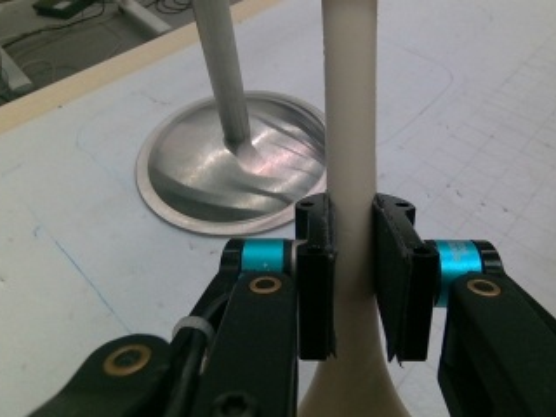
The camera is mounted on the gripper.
The estimated depth of the pale wooden slotted spoon near (x=350, y=105) from the camera is 0.09 meters.
Between the surface at (x=14, y=247) and the surface at (x=120, y=383), the nearer to the camera turns out to be the surface at (x=120, y=383).
Of the surface at (x=202, y=94) and the surface at (x=360, y=268), the more distant from the viewpoint is the surface at (x=202, y=94).
The range from the camera to the surface at (x=306, y=249) is 0.08 meters.
Between the surface at (x=304, y=26) and the surface at (x=313, y=211), the one that lies farther from the camera is the surface at (x=304, y=26).
Measured point to point, the surface at (x=360, y=268) and the pale wooden slotted spoon near (x=350, y=105) are 0.04 meters apart.
